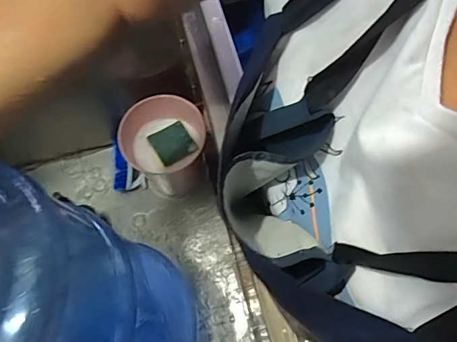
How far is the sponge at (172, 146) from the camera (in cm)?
82.3
